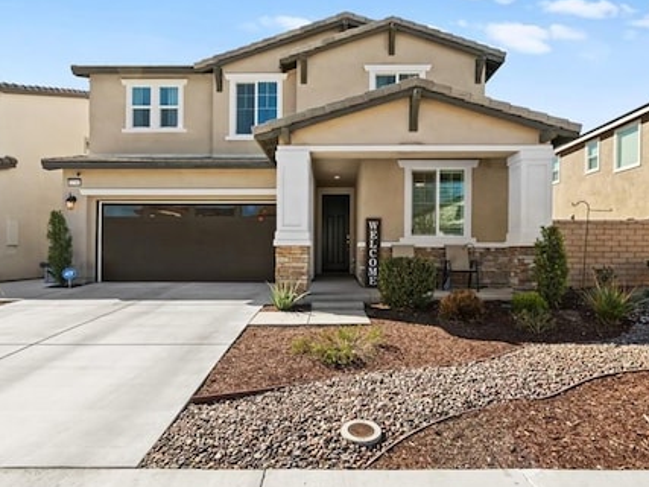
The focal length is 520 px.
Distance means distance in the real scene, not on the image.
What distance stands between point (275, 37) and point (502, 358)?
1327 centimetres

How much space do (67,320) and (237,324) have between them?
3170mm

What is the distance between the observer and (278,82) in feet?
55.0

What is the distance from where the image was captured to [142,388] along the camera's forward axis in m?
5.26

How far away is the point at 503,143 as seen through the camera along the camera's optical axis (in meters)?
11.1

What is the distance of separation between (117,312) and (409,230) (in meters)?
7.47

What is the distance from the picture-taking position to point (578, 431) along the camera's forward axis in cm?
441

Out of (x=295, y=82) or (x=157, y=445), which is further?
(x=295, y=82)

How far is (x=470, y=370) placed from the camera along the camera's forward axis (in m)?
5.99

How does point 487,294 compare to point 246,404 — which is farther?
point 487,294

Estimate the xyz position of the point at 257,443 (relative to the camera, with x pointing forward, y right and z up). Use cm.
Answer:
(400, -53, -159)

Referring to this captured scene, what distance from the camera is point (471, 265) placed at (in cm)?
1303

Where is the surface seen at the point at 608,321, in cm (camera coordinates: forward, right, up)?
(864, 443, -125)

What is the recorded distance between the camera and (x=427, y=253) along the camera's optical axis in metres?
13.3

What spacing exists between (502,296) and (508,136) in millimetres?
3249

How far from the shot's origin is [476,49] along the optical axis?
51.2ft

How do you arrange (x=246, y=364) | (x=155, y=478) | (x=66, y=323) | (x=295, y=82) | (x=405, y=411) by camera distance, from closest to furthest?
1. (x=155, y=478)
2. (x=405, y=411)
3. (x=246, y=364)
4. (x=66, y=323)
5. (x=295, y=82)

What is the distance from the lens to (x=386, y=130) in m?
10.9

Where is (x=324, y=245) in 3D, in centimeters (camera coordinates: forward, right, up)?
(1843, -4, -10)

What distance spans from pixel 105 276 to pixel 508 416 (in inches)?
539

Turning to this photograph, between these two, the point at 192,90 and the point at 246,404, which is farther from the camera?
the point at 192,90

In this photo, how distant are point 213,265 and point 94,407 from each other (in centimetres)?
1115

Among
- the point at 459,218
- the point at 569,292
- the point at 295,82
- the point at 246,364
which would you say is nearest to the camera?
the point at 246,364
